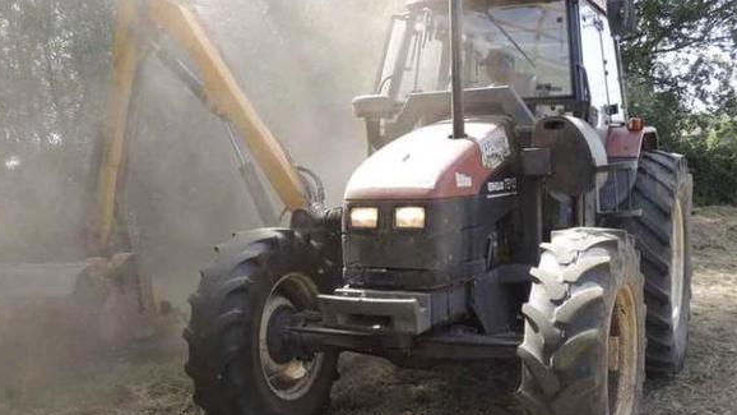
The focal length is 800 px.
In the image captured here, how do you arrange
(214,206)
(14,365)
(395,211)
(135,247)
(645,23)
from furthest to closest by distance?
1. (645,23)
2. (214,206)
3. (135,247)
4. (14,365)
5. (395,211)

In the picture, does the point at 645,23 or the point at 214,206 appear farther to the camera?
the point at 645,23

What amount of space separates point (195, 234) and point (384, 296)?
6080mm

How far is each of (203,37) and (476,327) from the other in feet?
10.5

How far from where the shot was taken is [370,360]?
222 inches

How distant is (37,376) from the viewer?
18.4ft

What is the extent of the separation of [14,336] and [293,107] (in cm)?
506

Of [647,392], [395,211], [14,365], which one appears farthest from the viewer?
[14,365]

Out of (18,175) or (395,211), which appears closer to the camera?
(395,211)

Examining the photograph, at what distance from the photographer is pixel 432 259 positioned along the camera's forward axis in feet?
11.8

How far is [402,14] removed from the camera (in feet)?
17.2

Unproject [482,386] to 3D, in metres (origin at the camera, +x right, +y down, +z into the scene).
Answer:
(0.70, 1.10, 4.88)

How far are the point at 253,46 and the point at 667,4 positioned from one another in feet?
37.9

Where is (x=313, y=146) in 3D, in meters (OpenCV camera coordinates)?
(-0.71, -0.79, 10.33)

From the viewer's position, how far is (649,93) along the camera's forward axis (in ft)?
58.0

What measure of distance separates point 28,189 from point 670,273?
19.5ft

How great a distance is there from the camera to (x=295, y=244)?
4.45 meters

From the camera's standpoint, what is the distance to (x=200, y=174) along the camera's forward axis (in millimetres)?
9382

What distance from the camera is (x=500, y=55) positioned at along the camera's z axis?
4.88 m

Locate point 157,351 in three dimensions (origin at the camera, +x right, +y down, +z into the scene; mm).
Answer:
(-1633, 1117, 6177)

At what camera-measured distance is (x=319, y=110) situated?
1036 cm

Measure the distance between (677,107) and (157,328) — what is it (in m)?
15.9

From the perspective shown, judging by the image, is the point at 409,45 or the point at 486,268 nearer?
the point at 486,268
